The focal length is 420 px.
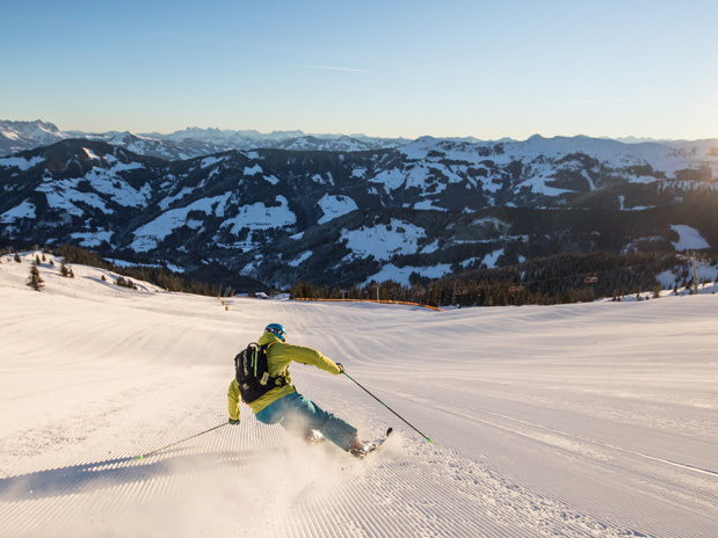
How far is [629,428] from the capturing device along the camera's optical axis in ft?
20.6

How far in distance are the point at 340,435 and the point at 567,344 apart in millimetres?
14882

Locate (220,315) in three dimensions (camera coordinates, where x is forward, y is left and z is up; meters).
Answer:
(32.45, 10.92, -3.77)

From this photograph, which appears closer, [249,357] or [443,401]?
[249,357]

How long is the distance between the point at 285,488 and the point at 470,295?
233 ft

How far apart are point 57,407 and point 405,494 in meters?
6.56

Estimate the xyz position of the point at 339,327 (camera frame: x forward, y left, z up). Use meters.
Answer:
(29.90, 1.51, -4.26)

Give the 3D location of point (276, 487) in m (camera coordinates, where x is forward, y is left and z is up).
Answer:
(4.49, 0.91, -2.38)

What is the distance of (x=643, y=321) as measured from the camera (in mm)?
20414

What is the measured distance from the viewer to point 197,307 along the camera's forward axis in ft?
118

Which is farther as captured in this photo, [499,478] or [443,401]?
[443,401]

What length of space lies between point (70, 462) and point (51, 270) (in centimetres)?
7369

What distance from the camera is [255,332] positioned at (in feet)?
80.2

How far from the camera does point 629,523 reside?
3689 millimetres

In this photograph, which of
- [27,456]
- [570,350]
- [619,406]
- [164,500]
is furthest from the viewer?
[570,350]

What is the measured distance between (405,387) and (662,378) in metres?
5.82

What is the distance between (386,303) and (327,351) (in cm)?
2827

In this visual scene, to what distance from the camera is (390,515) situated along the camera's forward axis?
388 centimetres

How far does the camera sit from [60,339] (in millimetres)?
17352

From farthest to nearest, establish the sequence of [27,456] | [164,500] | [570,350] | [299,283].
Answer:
[299,283] → [570,350] → [27,456] → [164,500]

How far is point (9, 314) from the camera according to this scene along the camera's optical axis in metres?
18.6

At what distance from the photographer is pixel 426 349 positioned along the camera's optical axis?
20741 mm

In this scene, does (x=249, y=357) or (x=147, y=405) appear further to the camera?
(x=147, y=405)
